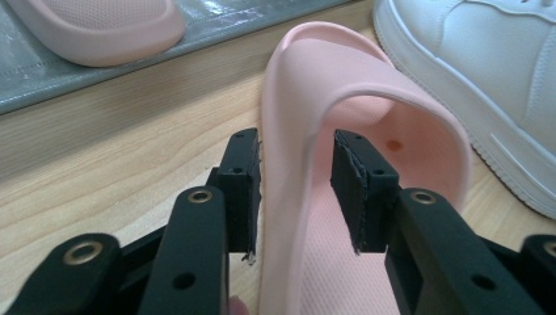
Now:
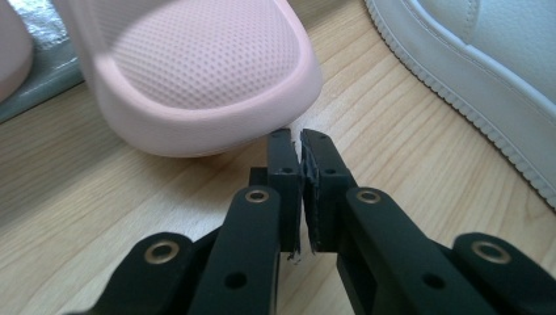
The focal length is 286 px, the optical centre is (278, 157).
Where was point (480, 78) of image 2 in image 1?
[444, 77]
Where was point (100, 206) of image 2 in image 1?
[211, 115]
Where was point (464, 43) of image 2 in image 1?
[434, 56]
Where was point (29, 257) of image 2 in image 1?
[174, 133]
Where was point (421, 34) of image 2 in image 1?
[410, 50]
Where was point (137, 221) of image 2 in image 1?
[232, 126]
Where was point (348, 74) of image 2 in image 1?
hidden
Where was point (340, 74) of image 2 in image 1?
hidden
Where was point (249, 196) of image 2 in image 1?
on the gripper
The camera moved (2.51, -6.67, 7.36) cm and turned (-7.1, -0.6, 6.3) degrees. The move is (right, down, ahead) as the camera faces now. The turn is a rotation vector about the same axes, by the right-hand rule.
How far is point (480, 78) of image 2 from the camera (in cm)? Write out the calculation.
Match in image 1: (444, 77)
Lens distortion: small
Without the rotation = (444, 77) rotated by (7.1, 0.6, -6.3) degrees = (444, 17)
Shift in y = 17 − 78 = -61 px
Pixels from centre = 17 − 157 = -140 px
Depth = (focal length × move down − pixels from centre × move ahead) / shift = (286 × (-6.67) − (-140) × 7.36) / (-61) = (-1907.62 − (-1030.4)) / (-61) = -877.22 / (-61) = 14.4 cm
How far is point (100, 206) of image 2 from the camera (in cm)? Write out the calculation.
Match in image 1: (211, 115)
Lens distortion: small
Without the rotation = (211, 115) rotated by (7.1, 0.6, -6.3) degrees = (206, 86)
Shift in y = 86 − 206 = -120 px
Pixels from centre = 86 − 157 = -71 px
Depth = (focal length × move down − pixels from centre × move ahead) / shift = (286 × (-6.67) − (-71) × 7.36) / (-120) = (-1907.62 − (-522.56)) / (-120) = -1385.06 / (-120) = 11.5 cm
